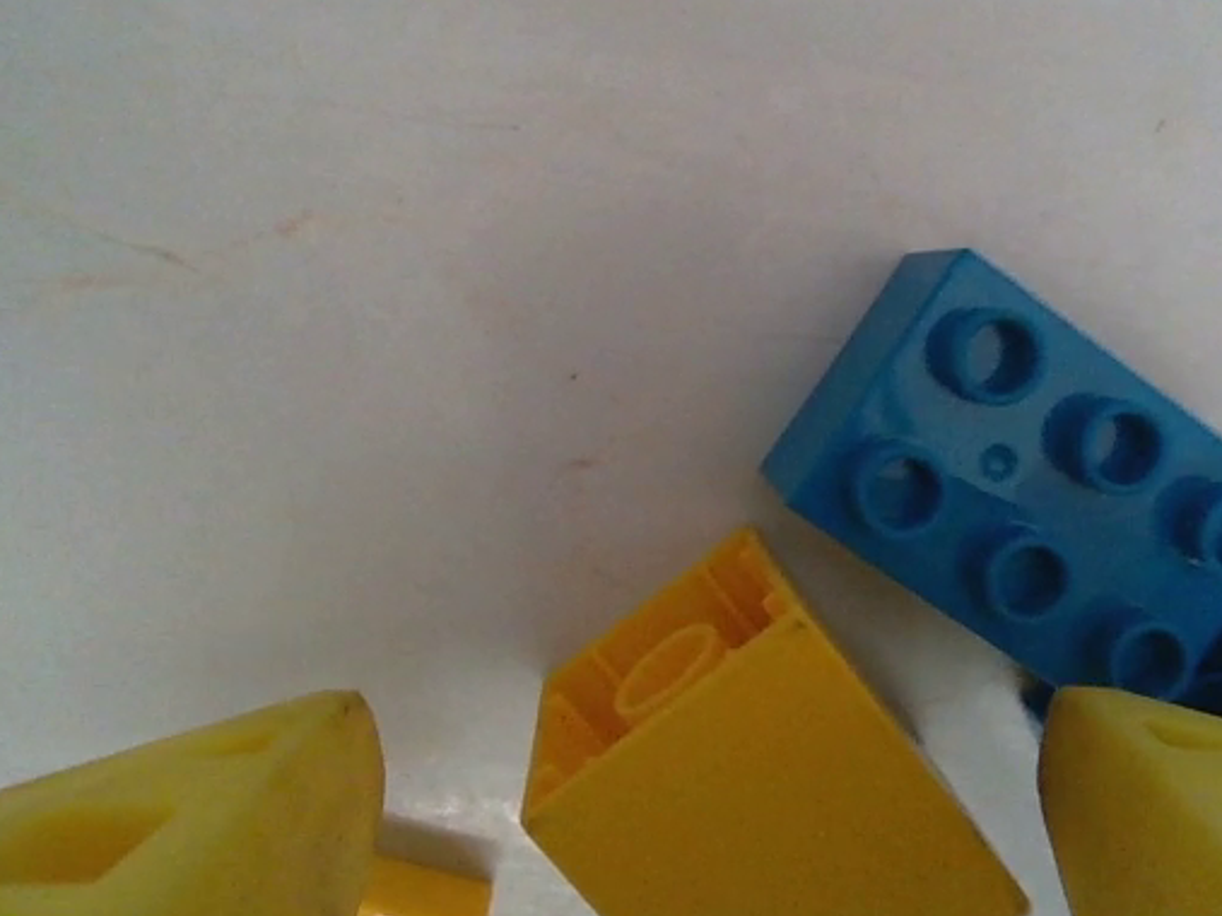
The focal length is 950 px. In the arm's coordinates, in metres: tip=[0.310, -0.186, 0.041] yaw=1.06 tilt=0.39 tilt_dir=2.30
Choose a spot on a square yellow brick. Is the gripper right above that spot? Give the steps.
Square yellow brick: pixel (726, 791)
Going straight down, the gripper lands at: (708, 739)
Offset right in the image: about 0.000 m
Offset up in the image: about 0.000 m
Image right, in the arm's axes = (cos(yaw), sin(yaw)) = (cos(1.06), sin(1.06)) = (0.489, 0.872)
Image up, in the arm's axes = (-sin(yaw), cos(yaw)) = (-0.872, 0.489)
Move = offset right * image right + offset up * image up = 0.000 * (0.489, 0.872) + 0.000 * (-0.872, 0.489) = (0.000, 0.000) m
Target = tip + move = (0.310, -0.186) + (0.000, 0.000) = (0.310, -0.186) m
Length of the move = sqrt(0.000^2 + 0.000^2) = 0.000 m
Lined up (within 0.02 m)? 0.000 < 0.02, so yes
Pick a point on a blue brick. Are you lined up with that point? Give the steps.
Blue brick: pixel (977, 449)
Going straight down, the gripper lands at: (708, 739)
Offset right in the image: about 0.028 m
Offset up in the image: about 0.028 m
Image right, in the arm's axes = (cos(yaw), sin(yaw)) = (cos(1.06), sin(1.06)) = (0.489, 0.872)
Image up, in the arm's axes = (-sin(yaw), cos(yaw)) = (-0.872, 0.489)
Move = offset right * image right + offset up * image up = 0.028 * (0.489, 0.872) + 0.028 * (-0.872, 0.489) = (-0.011, 0.038) m
Target = tip + move = (0.310, -0.186) + (-0.011, 0.038) = (0.299, -0.148) m
Length of the move = sqrt((-0.011)^2 + 0.038^2) = 0.040 m
Lined up (within 0.02 m)? 0.040 >= 0.02, so no
